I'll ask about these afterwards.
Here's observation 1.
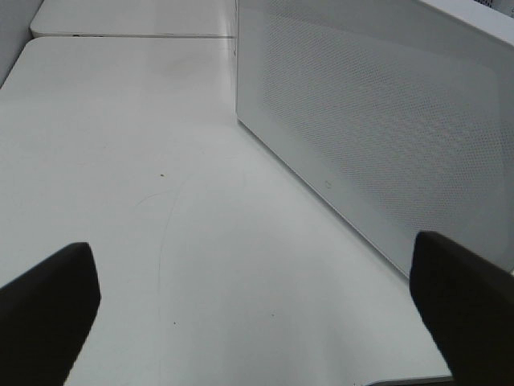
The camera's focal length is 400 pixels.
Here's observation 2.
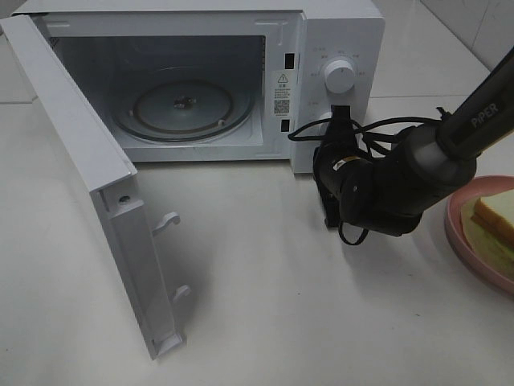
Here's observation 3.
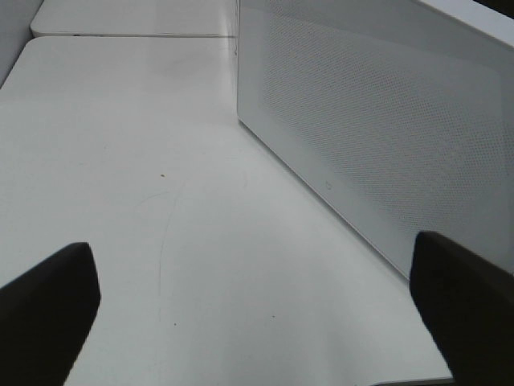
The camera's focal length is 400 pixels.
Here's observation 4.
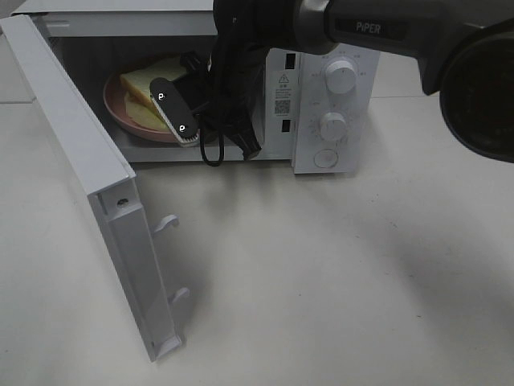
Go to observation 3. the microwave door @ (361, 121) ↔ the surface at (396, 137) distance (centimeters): 3.8
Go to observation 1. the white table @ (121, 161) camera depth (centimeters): 50.3
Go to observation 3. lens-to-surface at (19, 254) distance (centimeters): 40.9
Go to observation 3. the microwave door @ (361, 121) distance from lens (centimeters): 35.3
